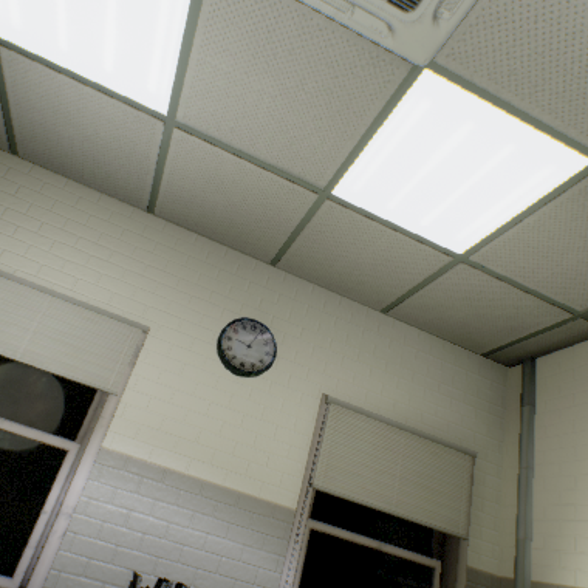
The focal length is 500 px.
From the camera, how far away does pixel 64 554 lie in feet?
8.68

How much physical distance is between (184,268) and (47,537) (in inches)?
76.7

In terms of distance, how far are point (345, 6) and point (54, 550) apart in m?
3.05

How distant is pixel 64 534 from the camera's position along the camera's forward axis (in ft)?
8.75

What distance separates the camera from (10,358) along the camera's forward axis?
9.50ft

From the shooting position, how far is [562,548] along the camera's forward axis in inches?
127

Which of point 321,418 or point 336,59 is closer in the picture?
point 336,59

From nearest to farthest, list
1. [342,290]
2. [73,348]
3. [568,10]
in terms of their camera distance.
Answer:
[568,10]
[73,348]
[342,290]

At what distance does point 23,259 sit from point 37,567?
190 centimetres

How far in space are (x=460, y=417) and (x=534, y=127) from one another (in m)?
2.42

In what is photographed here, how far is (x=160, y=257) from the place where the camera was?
361cm

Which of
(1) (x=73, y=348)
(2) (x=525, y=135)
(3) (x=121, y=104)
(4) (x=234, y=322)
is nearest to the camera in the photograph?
(2) (x=525, y=135)

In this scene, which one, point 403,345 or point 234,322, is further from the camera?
point 403,345

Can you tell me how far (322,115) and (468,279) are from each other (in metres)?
1.59

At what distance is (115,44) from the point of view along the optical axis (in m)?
2.53

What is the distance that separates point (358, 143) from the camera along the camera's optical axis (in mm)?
2731

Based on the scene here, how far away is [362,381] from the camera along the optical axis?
12.6ft

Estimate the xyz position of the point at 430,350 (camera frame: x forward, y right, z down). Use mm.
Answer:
(4207, 1142, 485)

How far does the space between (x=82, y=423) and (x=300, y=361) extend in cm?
158

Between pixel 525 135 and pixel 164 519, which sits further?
pixel 164 519

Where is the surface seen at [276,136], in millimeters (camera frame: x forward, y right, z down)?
(2804, -106, -862)

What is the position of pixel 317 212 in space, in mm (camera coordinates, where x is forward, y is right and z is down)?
(3261, 147, -518)

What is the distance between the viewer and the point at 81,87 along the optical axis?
111 inches
